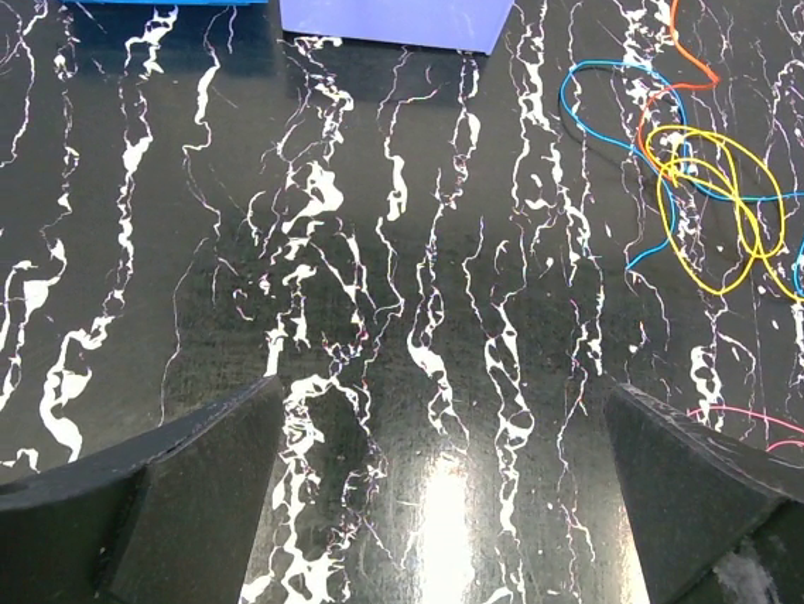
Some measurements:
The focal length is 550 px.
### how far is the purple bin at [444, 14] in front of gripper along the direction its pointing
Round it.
36 cm.

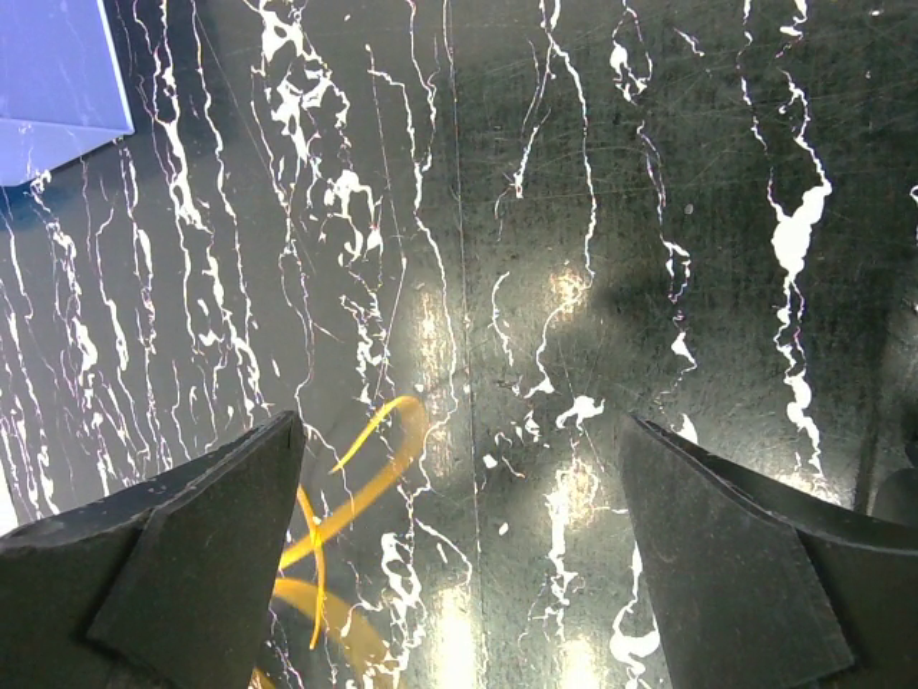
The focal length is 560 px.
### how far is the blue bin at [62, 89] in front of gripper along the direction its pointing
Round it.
27 cm.

